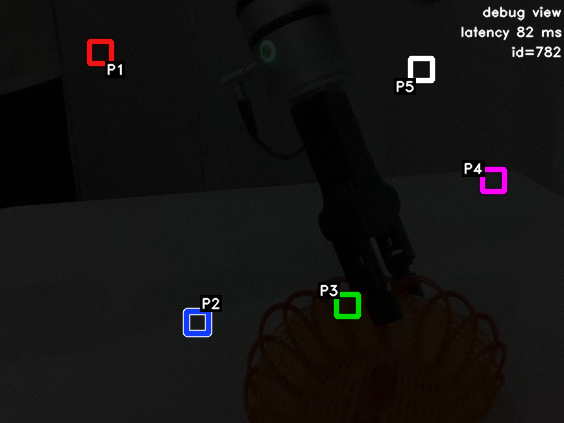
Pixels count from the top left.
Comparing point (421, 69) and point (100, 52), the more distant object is point (100, 52).
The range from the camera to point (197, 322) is 53.8 centimetres.
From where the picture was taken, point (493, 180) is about 84.2 centimetres away.
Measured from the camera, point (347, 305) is 51.4 centimetres away.
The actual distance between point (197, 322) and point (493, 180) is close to 44.8 centimetres.
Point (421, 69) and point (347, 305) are 103.6 centimetres apart.
